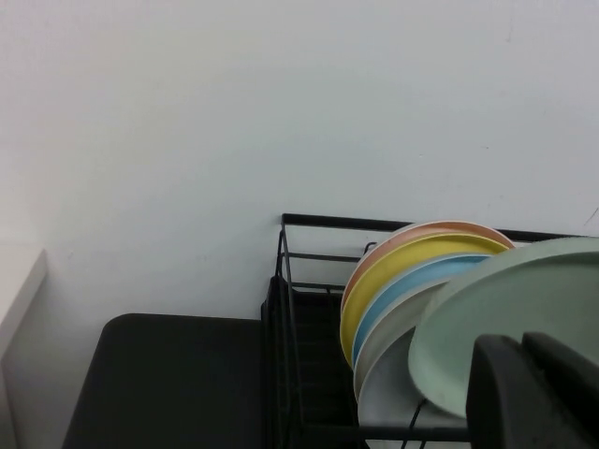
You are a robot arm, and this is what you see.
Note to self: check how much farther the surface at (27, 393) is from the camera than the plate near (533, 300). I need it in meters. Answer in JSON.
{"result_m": 0.374}
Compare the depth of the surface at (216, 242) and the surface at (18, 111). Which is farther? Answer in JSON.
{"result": "surface at (216, 242)"}
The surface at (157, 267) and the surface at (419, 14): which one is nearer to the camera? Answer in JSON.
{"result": "surface at (419, 14)"}
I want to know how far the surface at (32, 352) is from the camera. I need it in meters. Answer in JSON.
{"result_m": 0.763}
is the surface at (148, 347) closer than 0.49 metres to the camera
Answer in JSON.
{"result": false}
